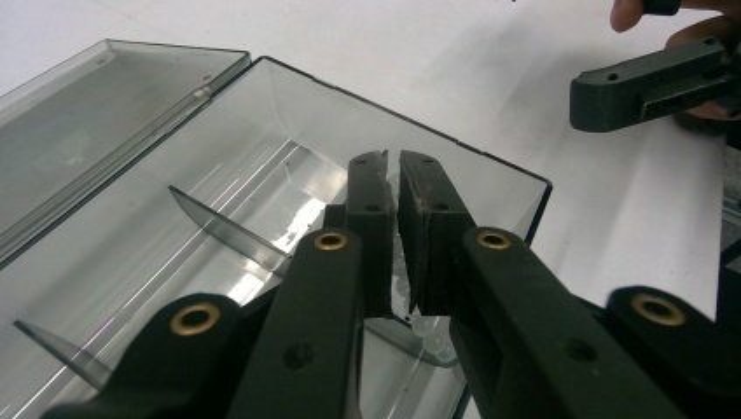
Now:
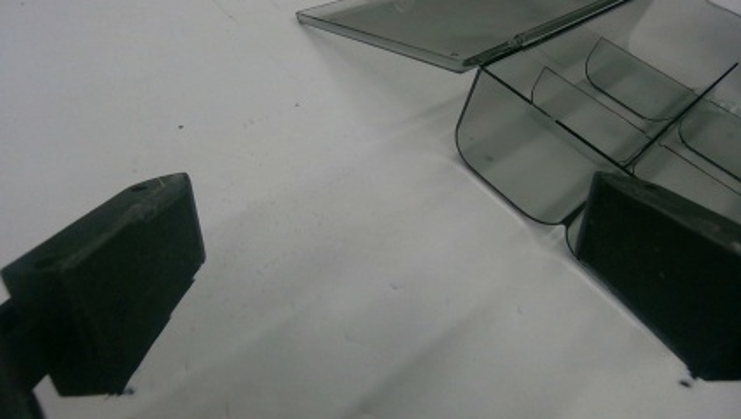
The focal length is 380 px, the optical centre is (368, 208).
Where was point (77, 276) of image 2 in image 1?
on the gripper
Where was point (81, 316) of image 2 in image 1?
on the gripper
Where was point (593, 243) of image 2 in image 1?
on the gripper
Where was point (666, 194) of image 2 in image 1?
on the gripper
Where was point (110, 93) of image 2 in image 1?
out of view
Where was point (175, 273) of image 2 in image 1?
on the gripper
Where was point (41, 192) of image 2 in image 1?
out of view
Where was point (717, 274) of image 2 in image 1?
on the gripper
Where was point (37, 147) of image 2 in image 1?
out of view
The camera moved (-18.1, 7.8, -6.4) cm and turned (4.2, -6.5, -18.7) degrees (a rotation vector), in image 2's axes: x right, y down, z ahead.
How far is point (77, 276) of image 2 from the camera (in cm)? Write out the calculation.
In image 1: it moves with the camera, so can't triangulate
Depth by eye ≈ 5.1 cm
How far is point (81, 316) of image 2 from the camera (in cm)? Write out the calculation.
In image 1: it moves with the camera, so can't triangulate
Depth by eye ≈ 5.1 cm
